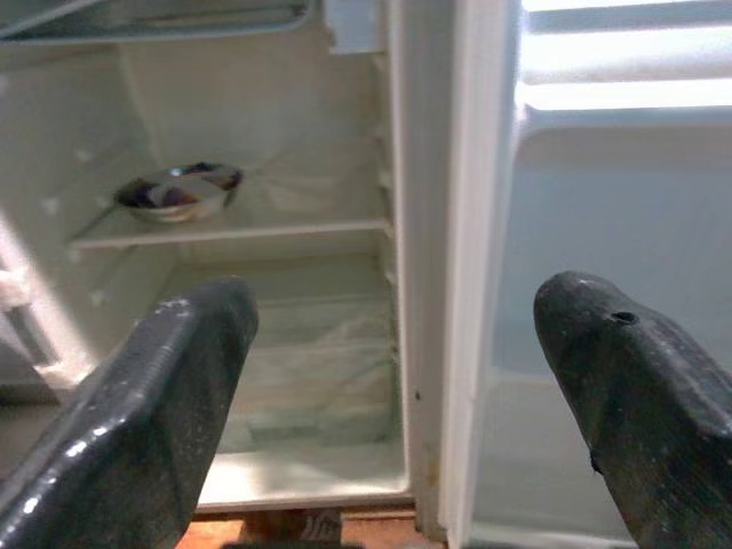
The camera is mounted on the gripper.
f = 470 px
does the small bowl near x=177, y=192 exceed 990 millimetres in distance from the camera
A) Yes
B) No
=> B) No
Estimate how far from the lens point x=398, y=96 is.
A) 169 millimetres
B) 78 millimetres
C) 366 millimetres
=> C) 366 millimetres
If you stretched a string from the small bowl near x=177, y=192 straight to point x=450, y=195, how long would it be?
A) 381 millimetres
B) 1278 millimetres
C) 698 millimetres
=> A) 381 millimetres
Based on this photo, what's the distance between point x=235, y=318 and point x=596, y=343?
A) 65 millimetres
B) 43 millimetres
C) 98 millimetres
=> A) 65 millimetres
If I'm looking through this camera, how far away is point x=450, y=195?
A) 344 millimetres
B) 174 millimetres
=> A) 344 millimetres
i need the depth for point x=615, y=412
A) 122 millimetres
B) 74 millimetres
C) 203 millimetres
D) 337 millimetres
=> B) 74 millimetres
